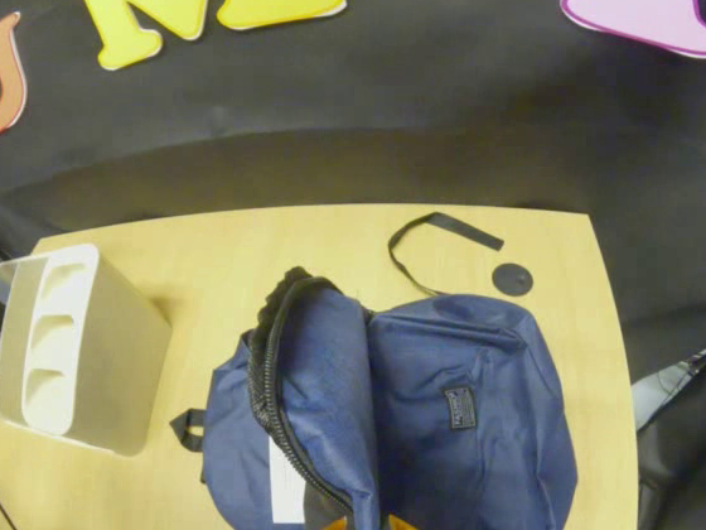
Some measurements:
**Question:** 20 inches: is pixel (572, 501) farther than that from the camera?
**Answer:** No

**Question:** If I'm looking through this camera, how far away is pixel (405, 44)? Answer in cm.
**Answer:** Depth: 36.8 centimetres.

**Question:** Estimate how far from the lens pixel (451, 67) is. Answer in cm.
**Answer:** I'd say 37.9 centimetres.

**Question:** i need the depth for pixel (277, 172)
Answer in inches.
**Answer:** Close to 22.7 inches.

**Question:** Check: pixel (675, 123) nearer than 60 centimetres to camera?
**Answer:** Yes

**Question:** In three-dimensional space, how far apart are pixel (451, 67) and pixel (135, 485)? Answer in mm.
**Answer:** It's about 668 millimetres.

